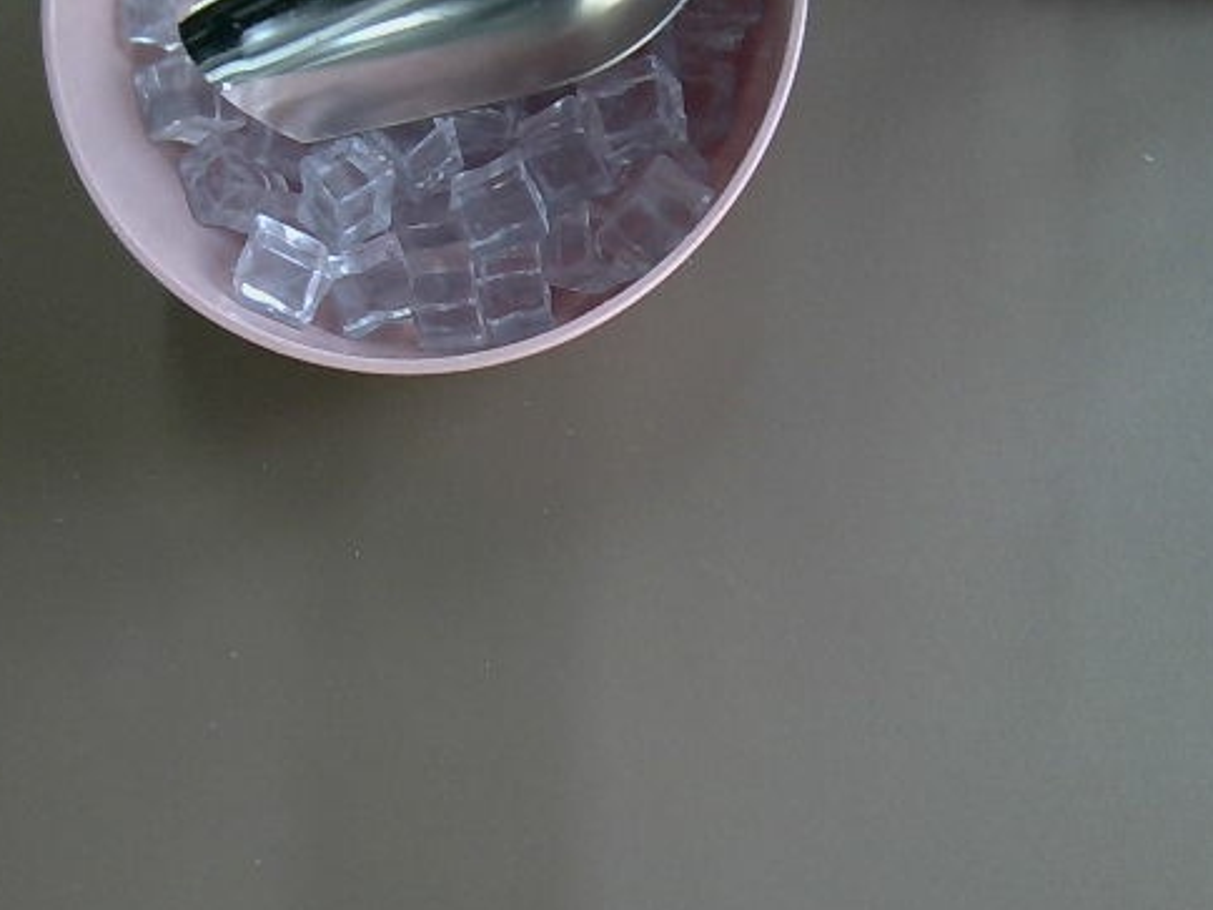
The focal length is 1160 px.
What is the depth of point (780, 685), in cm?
38.5
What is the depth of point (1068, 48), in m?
0.387
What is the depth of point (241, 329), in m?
0.314
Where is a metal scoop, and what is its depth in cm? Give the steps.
Location: (332, 28)
Endpoints: (181, 28), (657, 28)
Size in the image = 657 - 181 = 476 px
True size ≈ 13.8 cm
Depth = focal length × true size / size in the image = 1160 × 13.8 / 476 = 33.6 cm
